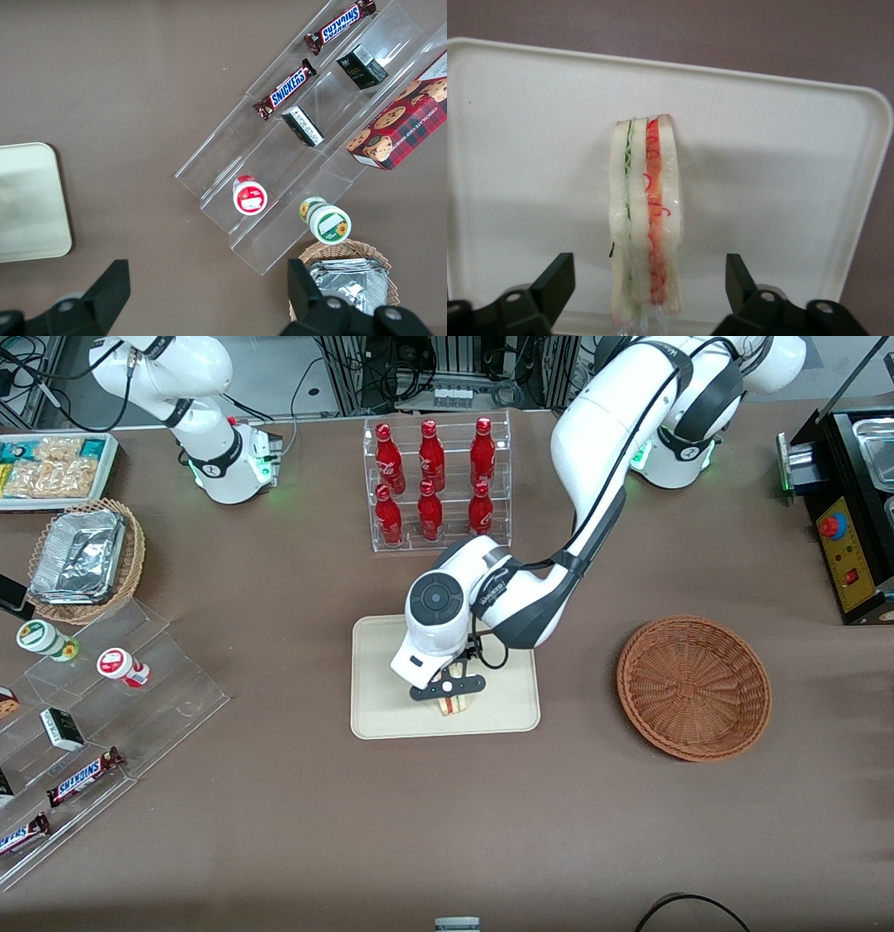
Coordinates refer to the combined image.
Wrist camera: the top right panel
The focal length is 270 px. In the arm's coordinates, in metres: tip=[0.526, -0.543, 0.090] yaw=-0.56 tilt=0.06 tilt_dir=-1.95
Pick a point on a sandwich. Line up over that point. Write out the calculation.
Sandwich: pixel (646, 223)
Where the gripper would land: (654, 242)
Error right in the image ≈ -0.004 m
Error up in the image ≈ 0.013 m
Image right, in the arm's axes = (cos(yaw), sin(yaw)) = (cos(-0.56), sin(-0.56)) = (0.847, -0.531)
Image up, in the arm's axes = (-sin(yaw), cos(yaw)) = (0.531, 0.847)
Move = error right × image right + error up × image up = -0.004 × (0.847, -0.531) + 0.013 × (0.531, 0.847) = (0.004, 0.013) m
New position = tip + move = (0.526, -0.543) + (0.004, 0.013) = (0.530, -0.530) m
Length of the move = √(0.004² + 0.013²) = 0.014 m
Lined up already (within 0.02 m)? 0.014 < 0.02, so yes
